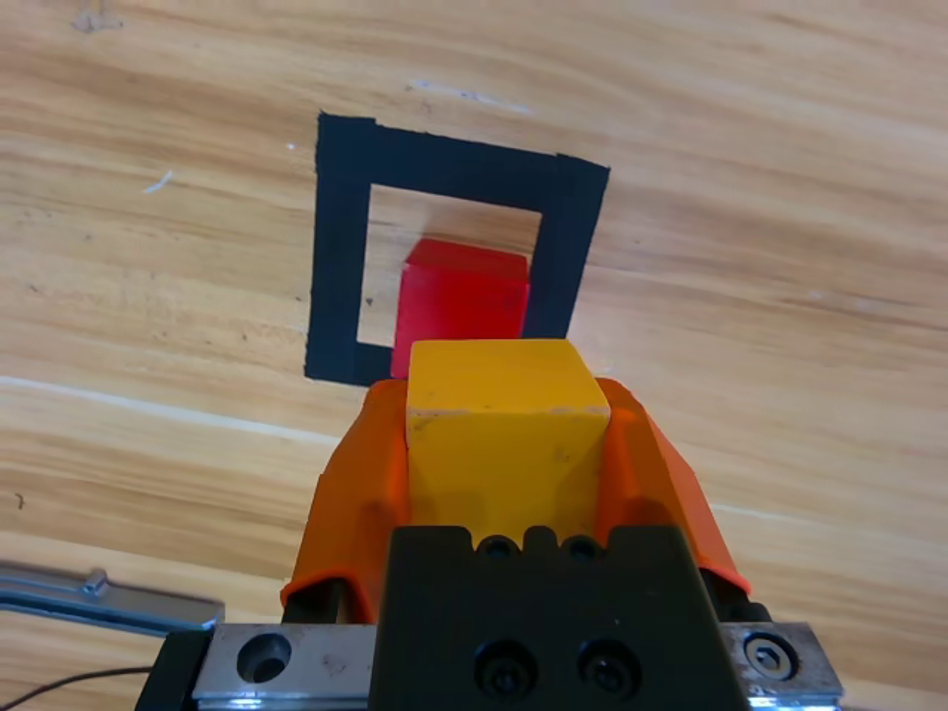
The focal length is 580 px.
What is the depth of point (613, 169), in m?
0.201
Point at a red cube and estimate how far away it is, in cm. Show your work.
Location: (462, 292)
Edge pixels: (399, 306), (523, 320)
Size in pixels = sqrt((523 - 399)**2 + (320 - 306)**2) = 125 px
Physical size ~ 3.9 cm
Depth = focal length * physical size / size in pixels = 580 * 3.9 / 125 = 18.1 cm
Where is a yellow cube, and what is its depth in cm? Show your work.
Location: (508, 415)
Edge pixels: (408, 442), (602, 439)
Size in pixels = sqrt((602 - 408)**2 + (442 - 439)**2) = 194 px
Physical size ~ 4.1 cm
Depth = focal length * physical size / size in pixels = 580 * 4.1 / 194 = 12.3 cm
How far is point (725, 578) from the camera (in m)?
0.091
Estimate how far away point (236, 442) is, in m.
0.259
